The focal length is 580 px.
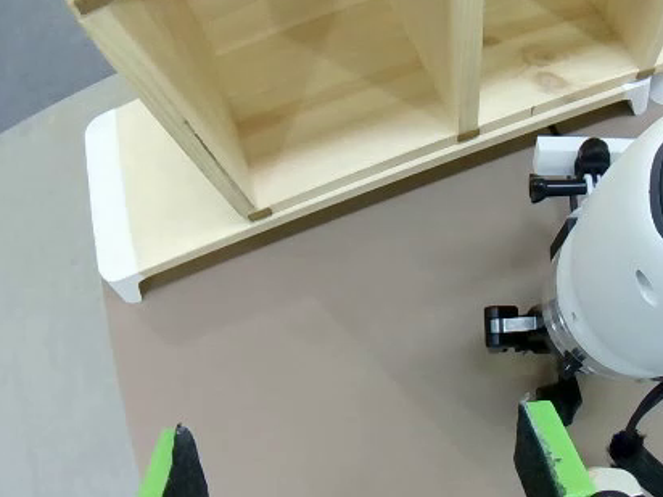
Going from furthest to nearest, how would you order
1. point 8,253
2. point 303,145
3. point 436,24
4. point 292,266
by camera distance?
point 8,253
point 292,266
point 303,145
point 436,24

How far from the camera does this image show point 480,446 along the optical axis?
45.8cm

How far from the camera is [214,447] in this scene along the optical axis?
0.50m

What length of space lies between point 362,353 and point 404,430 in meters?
0.08

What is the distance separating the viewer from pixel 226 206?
517 millimetres

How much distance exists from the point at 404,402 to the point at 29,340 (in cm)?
140.2

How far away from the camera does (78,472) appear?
1.36 meters

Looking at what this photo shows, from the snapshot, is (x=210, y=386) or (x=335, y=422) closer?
(x=335, y=422)

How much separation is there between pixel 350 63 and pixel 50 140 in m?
1.55

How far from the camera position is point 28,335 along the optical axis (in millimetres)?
1526

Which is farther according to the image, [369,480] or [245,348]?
[245,348]

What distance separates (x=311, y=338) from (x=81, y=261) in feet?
4.14

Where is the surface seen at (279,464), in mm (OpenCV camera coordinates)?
(-48, 188, 487)

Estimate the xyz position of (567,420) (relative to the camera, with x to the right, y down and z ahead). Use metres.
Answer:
(0.192, 0.142, 0.438)

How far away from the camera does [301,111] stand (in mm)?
520

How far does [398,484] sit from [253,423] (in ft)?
0.46

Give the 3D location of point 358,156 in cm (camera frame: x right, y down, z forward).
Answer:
(2.2, -7.8, 49.4)

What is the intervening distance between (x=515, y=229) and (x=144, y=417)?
39.2 cm

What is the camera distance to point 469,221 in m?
0.52

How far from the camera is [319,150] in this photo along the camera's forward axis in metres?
0.50

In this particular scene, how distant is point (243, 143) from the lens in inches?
20.45

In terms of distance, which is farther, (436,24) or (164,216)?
(164,216)

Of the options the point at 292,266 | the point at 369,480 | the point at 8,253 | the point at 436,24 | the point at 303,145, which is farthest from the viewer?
the point at 8,253
